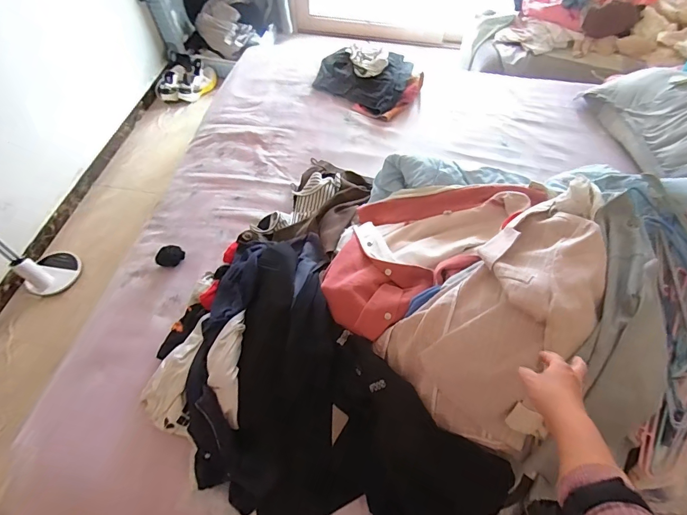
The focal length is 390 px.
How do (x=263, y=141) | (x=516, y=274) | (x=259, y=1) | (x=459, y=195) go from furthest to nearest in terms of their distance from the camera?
(x=259, y=1)
(x=263, y=141)
(x=459, y=195)
(x=516, y=274)

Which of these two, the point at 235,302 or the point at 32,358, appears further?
the point at 32,358

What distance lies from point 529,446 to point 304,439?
445mm

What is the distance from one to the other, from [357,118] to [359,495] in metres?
1.19

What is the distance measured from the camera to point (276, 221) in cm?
108.6

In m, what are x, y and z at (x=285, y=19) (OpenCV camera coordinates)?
(-0.345, -1.440, 2.365)

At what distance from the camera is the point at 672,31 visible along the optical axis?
1640 mm

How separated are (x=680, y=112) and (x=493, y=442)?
124.0cm

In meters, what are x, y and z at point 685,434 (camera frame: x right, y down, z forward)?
(0.688, 0.356, 0.757)

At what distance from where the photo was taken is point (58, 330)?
1601 millimetres

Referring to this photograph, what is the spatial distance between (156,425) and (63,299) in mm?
1066

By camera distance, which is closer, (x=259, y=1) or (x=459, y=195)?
(x=459, y=195)

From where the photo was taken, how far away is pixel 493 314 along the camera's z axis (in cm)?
71.0

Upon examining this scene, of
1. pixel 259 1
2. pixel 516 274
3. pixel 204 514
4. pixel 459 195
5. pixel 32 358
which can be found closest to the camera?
pixel 516 274

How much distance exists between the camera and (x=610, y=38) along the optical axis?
168.7 centimetres

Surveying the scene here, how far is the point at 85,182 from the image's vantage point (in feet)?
5.99

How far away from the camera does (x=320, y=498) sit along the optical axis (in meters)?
0.79

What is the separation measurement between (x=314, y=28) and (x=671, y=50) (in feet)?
6.13

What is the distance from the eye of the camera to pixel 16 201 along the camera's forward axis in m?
1.49

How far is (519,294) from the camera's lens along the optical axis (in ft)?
2.25

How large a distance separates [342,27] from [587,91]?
161.0 centimetres

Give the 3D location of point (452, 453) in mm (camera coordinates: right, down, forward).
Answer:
(224, 401, 785)

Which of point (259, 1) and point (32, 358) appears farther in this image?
point (259, 1)
